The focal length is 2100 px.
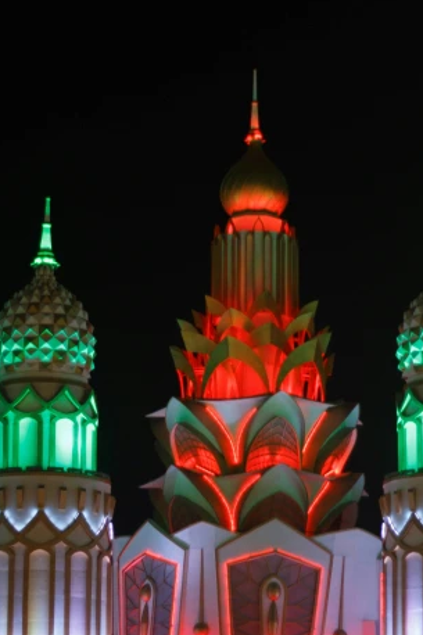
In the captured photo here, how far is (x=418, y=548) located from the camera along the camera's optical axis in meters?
70.3

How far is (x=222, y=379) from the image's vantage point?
252 ft

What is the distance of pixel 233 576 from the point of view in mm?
72558

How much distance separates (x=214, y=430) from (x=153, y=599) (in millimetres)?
6484

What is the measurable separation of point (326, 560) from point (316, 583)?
839mm

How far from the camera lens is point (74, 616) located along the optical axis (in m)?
70.3

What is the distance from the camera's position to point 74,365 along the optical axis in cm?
7286

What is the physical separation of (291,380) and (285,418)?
2284mm

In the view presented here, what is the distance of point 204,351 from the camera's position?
7773 cm

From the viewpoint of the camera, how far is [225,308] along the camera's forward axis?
77.8 meters

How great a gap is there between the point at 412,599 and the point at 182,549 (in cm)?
830

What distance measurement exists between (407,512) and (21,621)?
1341 cm

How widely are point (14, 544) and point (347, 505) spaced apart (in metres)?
12.8

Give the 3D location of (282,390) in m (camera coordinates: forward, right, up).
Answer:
(76.04, 2.56, -2.64)

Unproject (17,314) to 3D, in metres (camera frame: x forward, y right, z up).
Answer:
(73.09, -6.74, 0.12)

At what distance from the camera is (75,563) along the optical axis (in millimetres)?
70955

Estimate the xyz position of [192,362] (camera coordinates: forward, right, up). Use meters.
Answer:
(78.31, -0.72, -1.68)

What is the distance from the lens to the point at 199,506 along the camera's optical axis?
74205 millimetres
